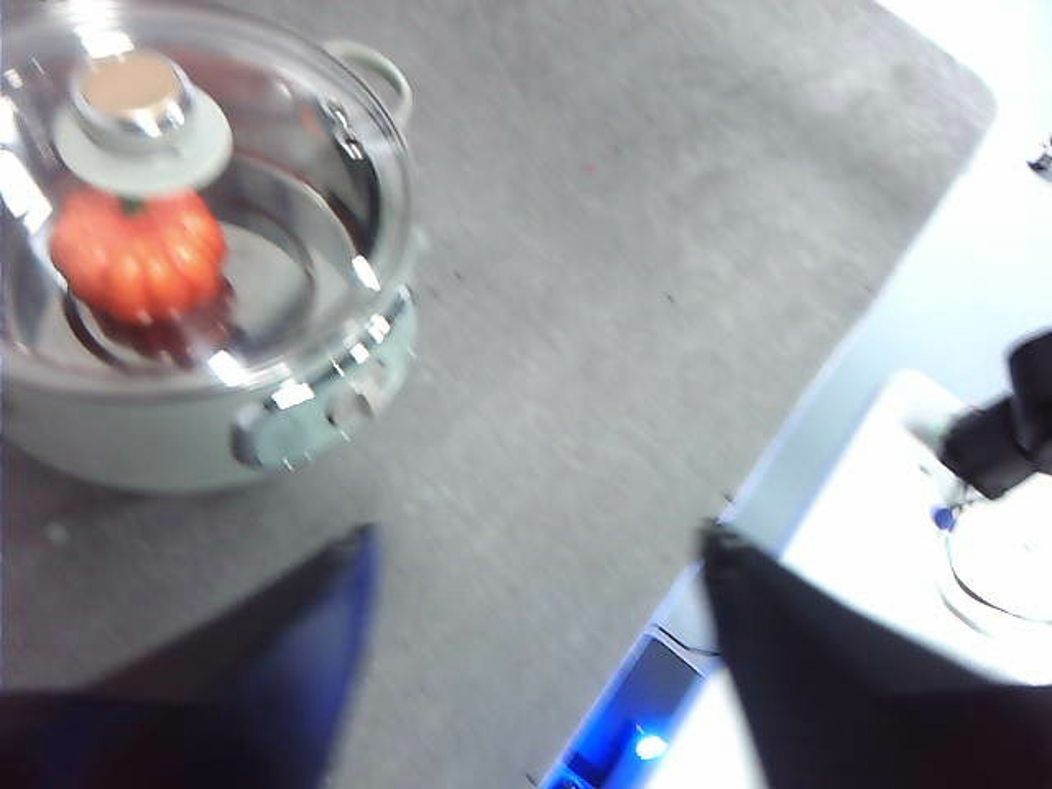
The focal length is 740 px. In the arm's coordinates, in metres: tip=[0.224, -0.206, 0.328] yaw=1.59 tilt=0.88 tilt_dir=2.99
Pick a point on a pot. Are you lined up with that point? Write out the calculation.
Pot: at (181, 436)
Where the gripper would land, going straight down: (424, 726)
Offset right in the image ~ -0.126 m
Offset up in the image ~ 0.111 m
Image right, in the arm's axes = (cos(yaw), sin(yaw)) = (cos(1.59), sin(1.59)) = (-0.019, 1.000)
Image up, in the arm's axes = (-sin(yaw), cos(yaw)) = (-1.000, -0.019)
Move = offset right * image right + offset up * image up = -0.126 * (-0.019, 1.000) + 0.111 * (-1.000, -0.019) = (-0.109, -0.128) m
Target = tip + move = (0.224, -0.206) + (-0.109, -0.128) = (0.115, -0.334) m
Distance to move = sqrt((-0.109)**2 + (-0.128)**2) = 0.168 m
Lined up (within 0.02 m)? 0.168 >= 0.02, so no
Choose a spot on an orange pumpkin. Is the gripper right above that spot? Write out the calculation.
Orange pumpkin: at (138, 253)
Where the gripper would land, going straight down: (424, 726)
Offset right in the image ~ -0.166 m
Offset up in the image ~ 0.208 m
Image right, in the arm's axes = (cos(yaw), sin(yaw)) = (cos(1.59), sin(1.59)) = (-0.019, 1.000)
Image up, in the arm's axes = (-sin(yaw), cos(yaw)) = (-1.000, -0.019)
Move = offset right * image right + offset up * image up = -0.166 * (-0.019, 1.000) + 0.208 * (-1.000, -0.019) = (-0.205, -0.170) m
Target = tip + move = (0.224, -0.206) + (-0.205, -0.170) = (0.019, -0.376) m
Distance to move = sqrt((-0.205)**2 + (-0.170)**2) = 0.266 m
Lined up (within 0.02 m)? 0.266 >= 0.02, so no
